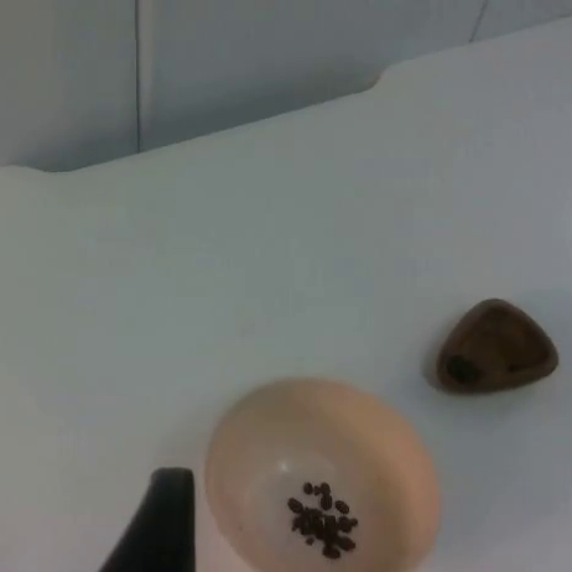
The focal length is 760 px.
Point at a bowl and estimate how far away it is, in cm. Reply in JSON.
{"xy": [301, 432], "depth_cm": 53.0}
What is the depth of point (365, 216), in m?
0.692
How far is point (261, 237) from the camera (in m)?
0.672
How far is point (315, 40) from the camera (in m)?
0.751
